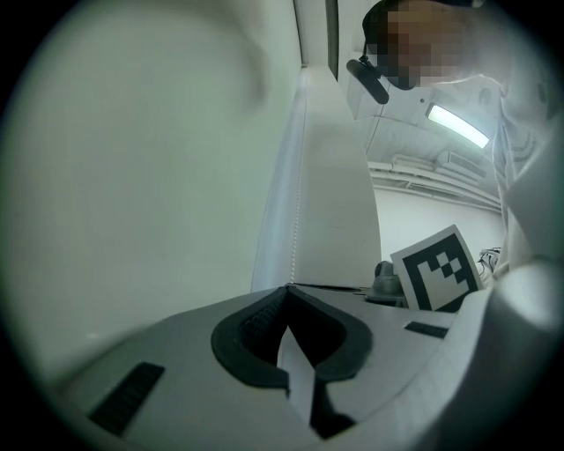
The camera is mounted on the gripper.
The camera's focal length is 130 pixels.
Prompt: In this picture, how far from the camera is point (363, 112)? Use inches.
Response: 43.4 inches

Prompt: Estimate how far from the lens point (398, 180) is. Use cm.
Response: 152.1 centimeters

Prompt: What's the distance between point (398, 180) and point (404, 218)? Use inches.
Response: 22.0 inches

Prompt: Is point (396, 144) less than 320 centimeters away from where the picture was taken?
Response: Yes

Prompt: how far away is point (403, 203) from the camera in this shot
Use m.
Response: 1.632 meters

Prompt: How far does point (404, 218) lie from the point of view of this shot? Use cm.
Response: 156.2 centimeters

